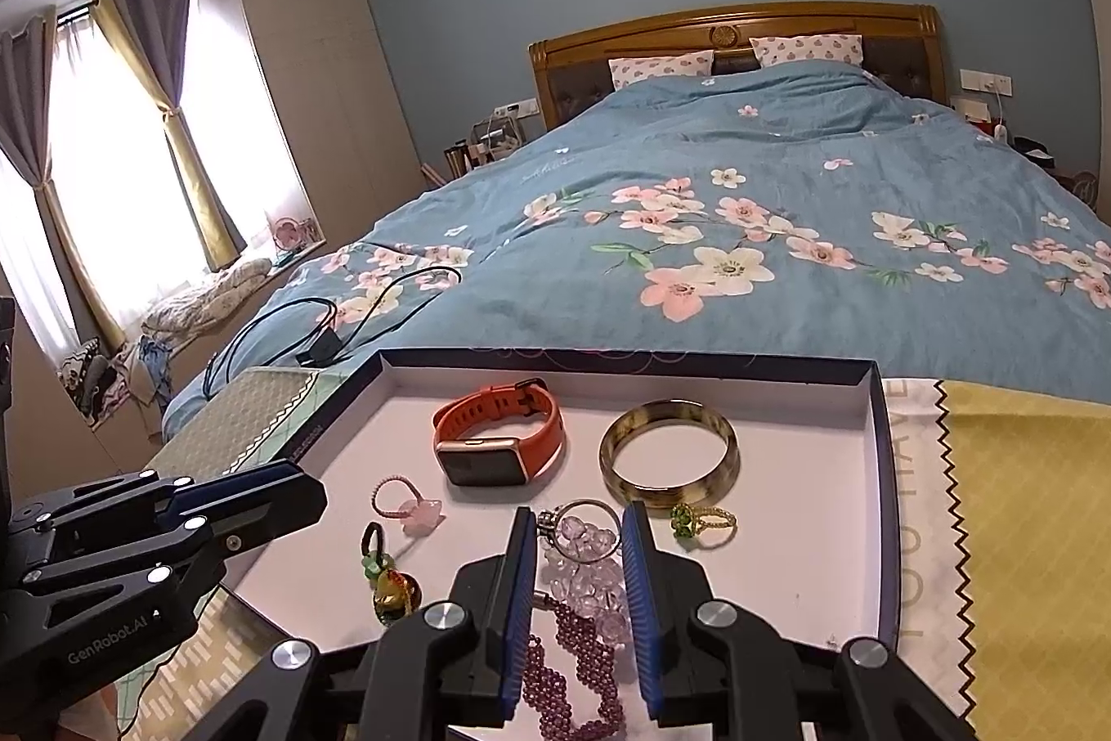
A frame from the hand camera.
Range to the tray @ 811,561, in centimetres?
16.7 centimetres
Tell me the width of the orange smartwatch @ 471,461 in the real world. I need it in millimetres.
62 millimetres
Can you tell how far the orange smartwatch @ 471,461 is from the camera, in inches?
9.0 inches
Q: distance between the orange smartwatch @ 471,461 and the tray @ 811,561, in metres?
0.154 metres
